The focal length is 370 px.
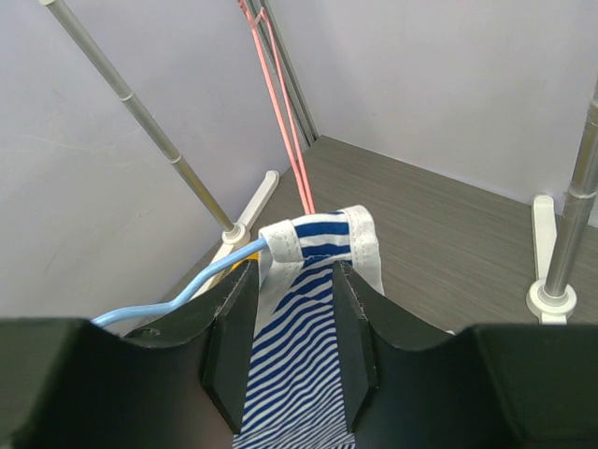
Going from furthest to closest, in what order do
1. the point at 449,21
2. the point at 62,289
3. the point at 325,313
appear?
the point at 62,289 > the point at 449,21 > the point at 325,313

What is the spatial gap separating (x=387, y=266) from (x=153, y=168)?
0.470 meters

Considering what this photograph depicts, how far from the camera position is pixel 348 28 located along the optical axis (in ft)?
2.044

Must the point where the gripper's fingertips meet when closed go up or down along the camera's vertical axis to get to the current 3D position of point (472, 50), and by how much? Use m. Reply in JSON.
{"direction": "up", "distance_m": 0.262}

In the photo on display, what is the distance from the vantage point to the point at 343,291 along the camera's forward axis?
0.362ft

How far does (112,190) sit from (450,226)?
2.007 ft

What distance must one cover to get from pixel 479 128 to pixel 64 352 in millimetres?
675

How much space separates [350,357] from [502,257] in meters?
0.613

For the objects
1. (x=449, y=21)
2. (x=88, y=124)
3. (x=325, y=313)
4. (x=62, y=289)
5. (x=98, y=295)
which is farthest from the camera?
(x=98, y=295)

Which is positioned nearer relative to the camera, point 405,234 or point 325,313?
point 325,313

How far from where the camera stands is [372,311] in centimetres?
9.0

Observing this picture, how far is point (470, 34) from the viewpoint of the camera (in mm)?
494

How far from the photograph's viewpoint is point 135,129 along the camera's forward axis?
2.080 ft

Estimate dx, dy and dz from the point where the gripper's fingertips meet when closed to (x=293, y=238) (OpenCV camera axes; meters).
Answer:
(0.000, -0.012, -0.006)

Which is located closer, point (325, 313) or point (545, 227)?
point (325, 313)

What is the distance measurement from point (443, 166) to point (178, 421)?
75.4 cm

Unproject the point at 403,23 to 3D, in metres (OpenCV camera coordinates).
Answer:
(0.156, -0.303, 0.549)

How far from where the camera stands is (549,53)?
1.475 feet

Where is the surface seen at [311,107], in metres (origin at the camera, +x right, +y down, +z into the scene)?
(0.027, -0.280, 0.875)

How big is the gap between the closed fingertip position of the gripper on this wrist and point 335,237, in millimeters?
22

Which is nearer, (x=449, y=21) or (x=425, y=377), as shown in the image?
(x=425, y=377)

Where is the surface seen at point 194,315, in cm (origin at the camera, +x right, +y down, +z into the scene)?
(-2.5, 2.2, 8.6)

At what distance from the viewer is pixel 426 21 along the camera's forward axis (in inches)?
20.52

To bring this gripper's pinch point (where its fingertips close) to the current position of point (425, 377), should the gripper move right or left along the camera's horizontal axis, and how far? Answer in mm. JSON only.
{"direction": "right", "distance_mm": 18}

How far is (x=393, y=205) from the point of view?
2.416ft

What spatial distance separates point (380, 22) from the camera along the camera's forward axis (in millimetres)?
573

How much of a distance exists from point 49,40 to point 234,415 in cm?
61.3
